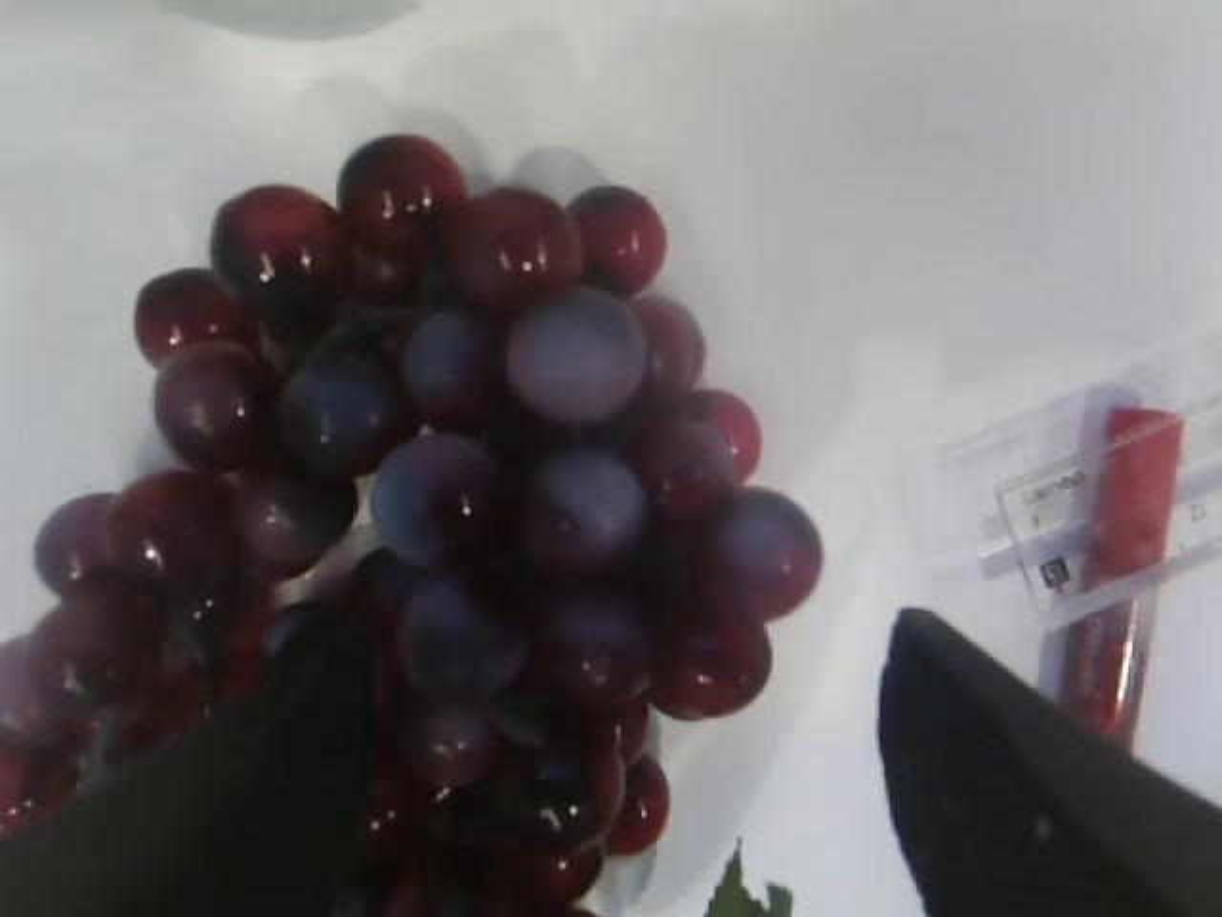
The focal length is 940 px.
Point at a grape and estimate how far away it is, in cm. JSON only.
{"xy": [575, 362], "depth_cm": 11.9}
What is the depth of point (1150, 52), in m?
0.178
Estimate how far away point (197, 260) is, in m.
0.168
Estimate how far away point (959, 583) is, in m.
0.190
